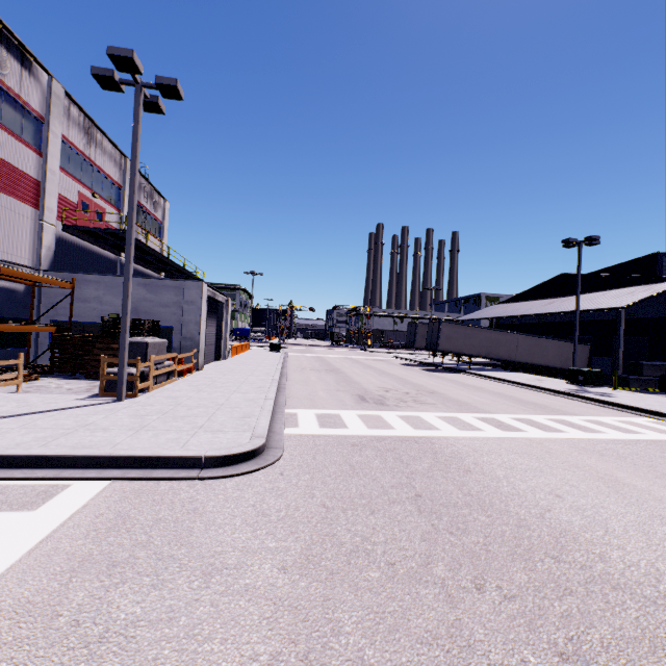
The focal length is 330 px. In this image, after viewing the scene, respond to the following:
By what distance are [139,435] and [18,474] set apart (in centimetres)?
195

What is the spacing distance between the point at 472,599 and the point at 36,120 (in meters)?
24.9

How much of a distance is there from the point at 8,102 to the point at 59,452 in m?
18.4

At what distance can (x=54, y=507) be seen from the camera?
468cm

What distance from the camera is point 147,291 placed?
705 inches

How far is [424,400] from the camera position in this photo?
14.7 meters

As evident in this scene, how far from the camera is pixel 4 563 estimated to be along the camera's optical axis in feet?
11.7

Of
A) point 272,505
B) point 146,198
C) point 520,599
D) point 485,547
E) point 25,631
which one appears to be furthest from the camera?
point 146,198

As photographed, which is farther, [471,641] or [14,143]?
[14,143]

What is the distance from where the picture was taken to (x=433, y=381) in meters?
21.8

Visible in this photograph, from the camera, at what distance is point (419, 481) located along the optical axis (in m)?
6.20

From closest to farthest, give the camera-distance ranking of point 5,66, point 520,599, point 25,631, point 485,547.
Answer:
point 25,631 < point 520,599 < point 485,547 < point 5,66

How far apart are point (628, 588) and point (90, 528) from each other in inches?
252

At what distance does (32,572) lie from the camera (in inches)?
136

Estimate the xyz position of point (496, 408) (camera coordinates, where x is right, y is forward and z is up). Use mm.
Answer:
(6745, 13703, -3105)

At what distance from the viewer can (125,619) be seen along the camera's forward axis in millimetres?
2957

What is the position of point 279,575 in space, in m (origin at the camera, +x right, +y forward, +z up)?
(-0.58, 3.59, -2.62)

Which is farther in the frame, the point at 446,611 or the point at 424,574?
the point at 424,574

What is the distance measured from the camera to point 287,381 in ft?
59.6

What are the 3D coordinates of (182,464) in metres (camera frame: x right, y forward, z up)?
(-2.75, 6.09, -2.41)

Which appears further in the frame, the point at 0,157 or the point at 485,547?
the point at 0,157

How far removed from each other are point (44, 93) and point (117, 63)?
12.3m

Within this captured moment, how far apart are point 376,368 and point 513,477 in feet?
71.4
